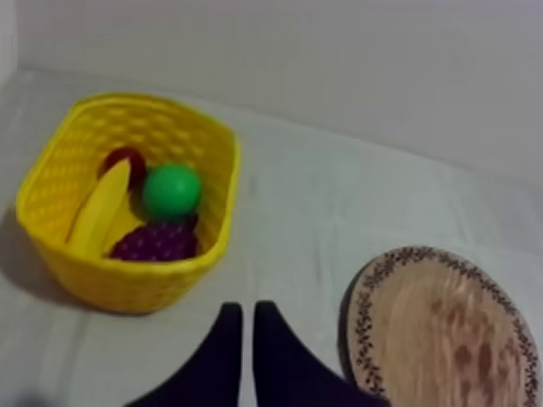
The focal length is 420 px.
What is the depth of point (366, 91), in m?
0.641
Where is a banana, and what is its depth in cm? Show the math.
Location: (101, 206)
Edge pixels: (87, 201), (117, 212)
Size in pixels = sqrt((117 - 87)**2 + (212 - 201)**2) = 32 px
Actual size ~ 3.4 cm
Depth = focal length * actual size / size in pixels = 420 * 3.4 / 32 = 44.6 cm
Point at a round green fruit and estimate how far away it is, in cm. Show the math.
Location: (171, 192)
Edge pixels: (142, 191), (199, 191)
Size in pixels = 199 - 142 = 57 px
Actual size ~ 6.2 cm
Depth = focal length * actual size / size in pixels = 420 * 6.2 / 57 = 45.7 cm
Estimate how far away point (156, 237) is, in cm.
40.1
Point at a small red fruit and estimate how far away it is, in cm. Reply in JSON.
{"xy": [137, 169], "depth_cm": 47.5}
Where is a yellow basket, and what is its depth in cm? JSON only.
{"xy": [198, 276], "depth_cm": 34.9}
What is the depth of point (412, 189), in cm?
63.6
